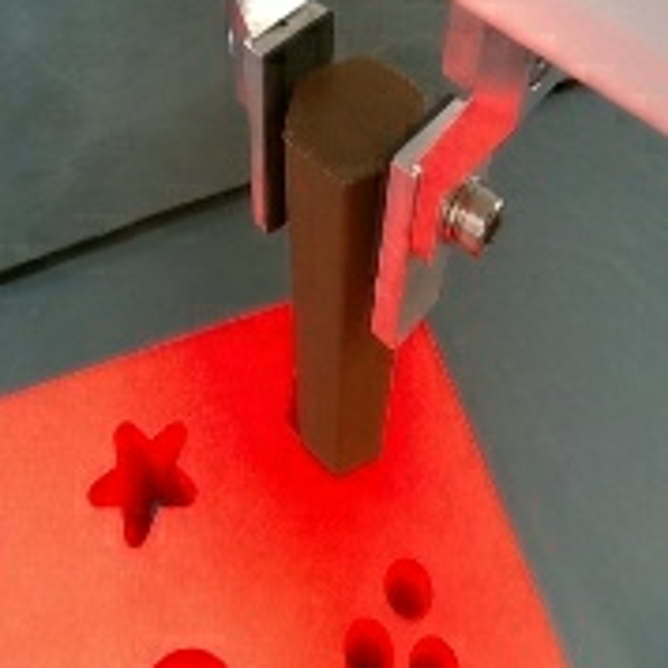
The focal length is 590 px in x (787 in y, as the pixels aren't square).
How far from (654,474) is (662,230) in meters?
0.119

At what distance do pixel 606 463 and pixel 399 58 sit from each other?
208 mm

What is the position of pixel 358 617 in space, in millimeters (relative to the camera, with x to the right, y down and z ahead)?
(8, 67, 182)

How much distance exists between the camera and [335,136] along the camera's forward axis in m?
0.130

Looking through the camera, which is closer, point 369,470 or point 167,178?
point 369,470

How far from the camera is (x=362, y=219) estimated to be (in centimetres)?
13.0

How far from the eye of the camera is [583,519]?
25.3 cm

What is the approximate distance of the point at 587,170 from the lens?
0.353m

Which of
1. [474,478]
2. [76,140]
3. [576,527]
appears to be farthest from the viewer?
[76,140]

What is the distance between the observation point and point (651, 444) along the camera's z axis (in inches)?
10.63

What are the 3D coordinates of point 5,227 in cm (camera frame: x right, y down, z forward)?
(-17.2, -4.2, 29.9)

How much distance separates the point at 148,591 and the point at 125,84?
0.209 meters

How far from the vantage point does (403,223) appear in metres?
0.117

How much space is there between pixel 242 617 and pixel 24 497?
85 millimetres

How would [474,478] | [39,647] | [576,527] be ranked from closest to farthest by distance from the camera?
[39,647], [474,478], [576,527]

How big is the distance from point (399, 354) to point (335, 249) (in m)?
0.100

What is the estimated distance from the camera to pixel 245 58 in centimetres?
13.0

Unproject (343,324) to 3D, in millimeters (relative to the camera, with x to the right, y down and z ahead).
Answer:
(2, -2, 147)

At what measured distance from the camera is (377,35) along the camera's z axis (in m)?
0.348

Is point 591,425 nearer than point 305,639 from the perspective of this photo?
No

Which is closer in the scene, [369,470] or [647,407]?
[369,470]

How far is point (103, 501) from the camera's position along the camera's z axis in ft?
0.664

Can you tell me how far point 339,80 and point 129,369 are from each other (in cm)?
12.9
